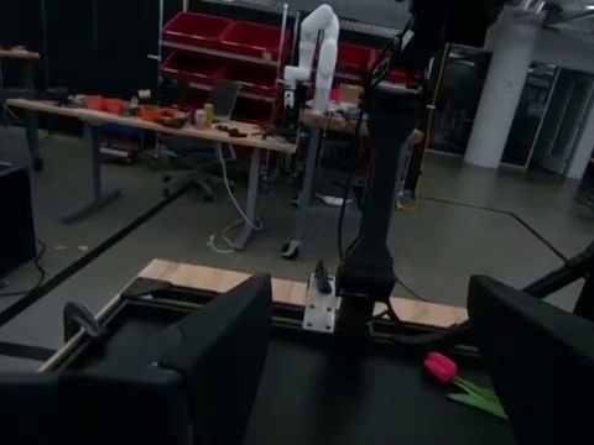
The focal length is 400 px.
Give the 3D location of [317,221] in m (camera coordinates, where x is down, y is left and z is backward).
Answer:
(-0.005, -0.184, -3.482)

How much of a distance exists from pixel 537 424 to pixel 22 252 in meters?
2.77

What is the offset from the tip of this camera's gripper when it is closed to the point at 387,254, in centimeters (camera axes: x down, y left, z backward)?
(2.8, -11.7, -49.1)

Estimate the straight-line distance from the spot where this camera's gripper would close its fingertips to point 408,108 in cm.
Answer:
50.9

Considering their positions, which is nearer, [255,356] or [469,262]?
[255,356]

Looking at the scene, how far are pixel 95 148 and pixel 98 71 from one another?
1.50m

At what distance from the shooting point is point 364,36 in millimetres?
4250

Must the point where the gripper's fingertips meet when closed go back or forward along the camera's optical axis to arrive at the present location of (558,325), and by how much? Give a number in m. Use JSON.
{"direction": "back", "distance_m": 0.039}

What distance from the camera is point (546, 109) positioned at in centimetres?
564.5

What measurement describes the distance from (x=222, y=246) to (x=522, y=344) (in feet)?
9.38

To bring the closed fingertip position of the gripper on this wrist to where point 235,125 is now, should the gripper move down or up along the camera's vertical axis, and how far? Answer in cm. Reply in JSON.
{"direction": "up", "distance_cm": 72.6}

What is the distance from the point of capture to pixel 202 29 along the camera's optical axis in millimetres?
4057

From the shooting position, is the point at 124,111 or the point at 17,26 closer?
the point at 124,111

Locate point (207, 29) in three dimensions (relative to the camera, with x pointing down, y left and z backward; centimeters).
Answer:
(-191.0, 87.5, -405.3)

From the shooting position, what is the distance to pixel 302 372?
22.60 inches

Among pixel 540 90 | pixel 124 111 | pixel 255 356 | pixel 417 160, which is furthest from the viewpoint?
pixel 540 90

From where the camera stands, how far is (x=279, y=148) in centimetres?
260.2

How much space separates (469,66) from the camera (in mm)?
5672

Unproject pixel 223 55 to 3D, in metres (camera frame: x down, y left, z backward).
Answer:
(-1.580, 0.684, -3.862)

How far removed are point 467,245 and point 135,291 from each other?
10.767 ft

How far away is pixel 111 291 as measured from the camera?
2.25 m

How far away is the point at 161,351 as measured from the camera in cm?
6.8

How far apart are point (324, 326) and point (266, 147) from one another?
206.6 cm

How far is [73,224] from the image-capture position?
294.4cm

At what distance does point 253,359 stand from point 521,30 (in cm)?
659.3

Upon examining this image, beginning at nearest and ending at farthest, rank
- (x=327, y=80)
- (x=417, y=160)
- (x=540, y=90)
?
(x=327, y=80) → (x=417, y=160) → (x=540, y=90)

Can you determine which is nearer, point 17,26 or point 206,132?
point 206,132
